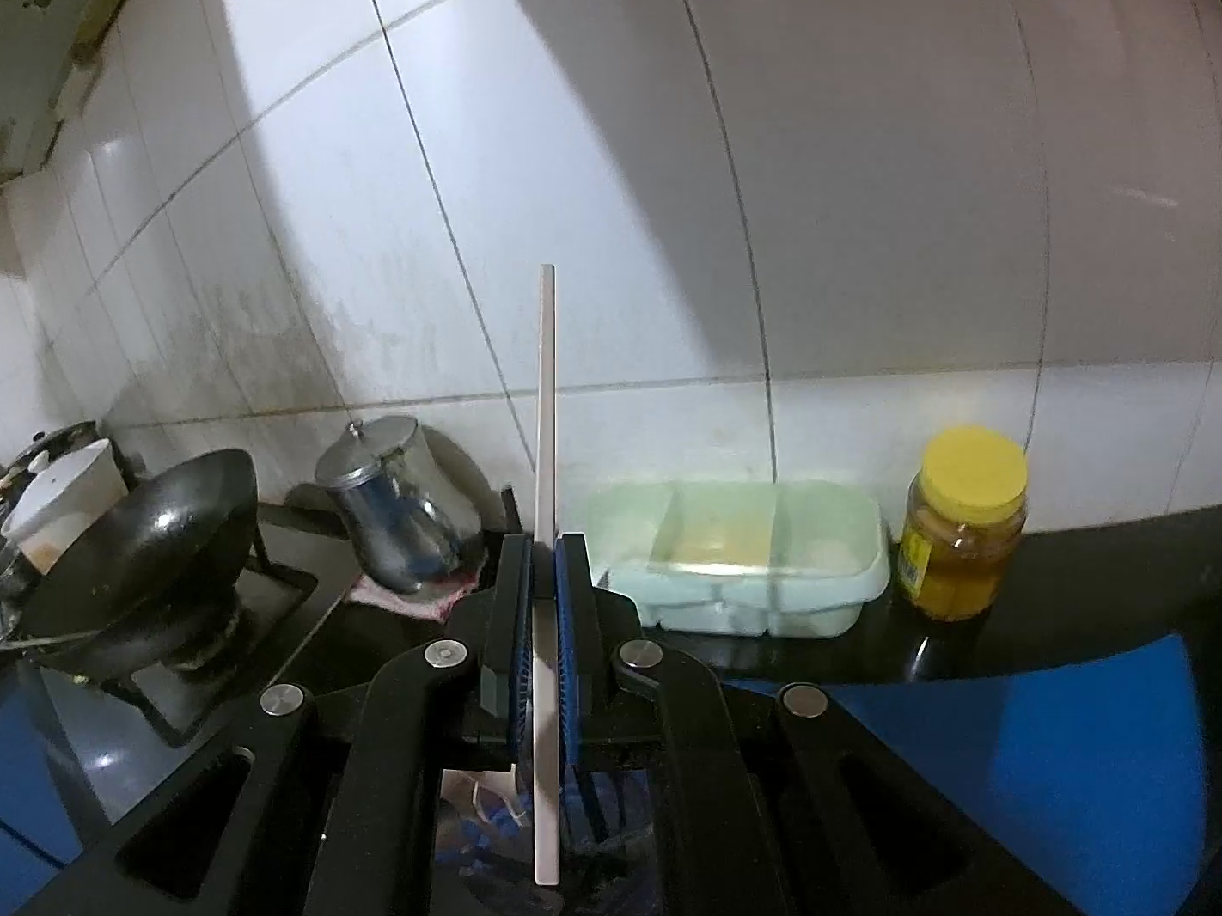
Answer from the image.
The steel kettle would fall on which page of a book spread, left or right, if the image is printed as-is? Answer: Left.
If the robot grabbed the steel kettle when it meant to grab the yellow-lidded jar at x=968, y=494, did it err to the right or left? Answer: Left.
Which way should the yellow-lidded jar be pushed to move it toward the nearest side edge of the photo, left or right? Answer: Right.
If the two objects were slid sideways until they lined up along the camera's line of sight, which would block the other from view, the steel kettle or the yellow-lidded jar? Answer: The yellow-lidded jar.
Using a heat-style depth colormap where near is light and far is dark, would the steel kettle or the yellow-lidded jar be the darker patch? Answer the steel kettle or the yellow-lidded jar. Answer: The steel kettle.
